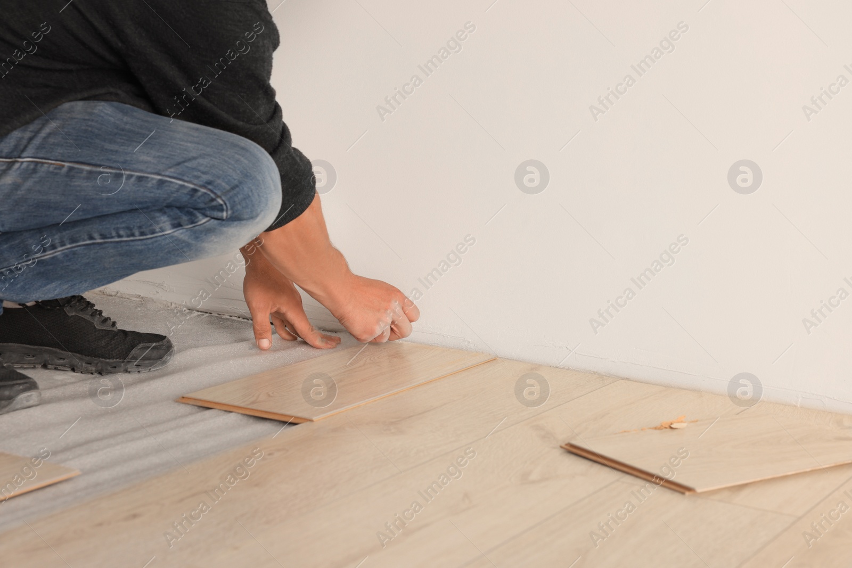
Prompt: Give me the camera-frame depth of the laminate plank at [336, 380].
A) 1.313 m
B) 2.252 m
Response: A) 1.313 m

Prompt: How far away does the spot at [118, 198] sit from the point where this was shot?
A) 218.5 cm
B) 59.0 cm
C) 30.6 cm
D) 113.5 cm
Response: D) 113.5 cm

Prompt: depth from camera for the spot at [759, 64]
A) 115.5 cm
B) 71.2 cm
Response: A) 115.5 cm

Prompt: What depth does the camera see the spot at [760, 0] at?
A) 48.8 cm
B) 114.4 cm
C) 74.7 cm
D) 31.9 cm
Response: B) 114.4 cm

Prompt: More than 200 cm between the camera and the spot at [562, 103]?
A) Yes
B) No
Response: B) No

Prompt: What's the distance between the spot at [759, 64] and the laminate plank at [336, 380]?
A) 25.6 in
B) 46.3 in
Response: A) 25.6 in

